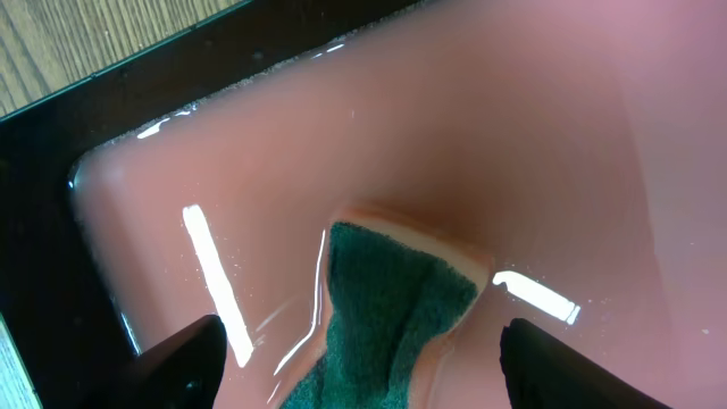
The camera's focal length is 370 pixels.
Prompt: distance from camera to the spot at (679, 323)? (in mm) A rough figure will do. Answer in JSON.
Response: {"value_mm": 121}

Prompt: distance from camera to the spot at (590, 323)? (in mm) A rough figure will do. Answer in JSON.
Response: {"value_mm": 126}

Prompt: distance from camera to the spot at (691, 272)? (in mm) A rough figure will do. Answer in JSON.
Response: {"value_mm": 119}

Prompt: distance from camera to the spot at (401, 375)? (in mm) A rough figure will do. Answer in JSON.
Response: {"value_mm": 114}

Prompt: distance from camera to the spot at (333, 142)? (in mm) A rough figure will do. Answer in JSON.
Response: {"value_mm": 132}

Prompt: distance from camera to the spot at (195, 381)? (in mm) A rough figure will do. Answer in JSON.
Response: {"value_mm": 80}

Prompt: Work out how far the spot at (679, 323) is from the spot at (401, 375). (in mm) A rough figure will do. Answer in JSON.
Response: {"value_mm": 94}

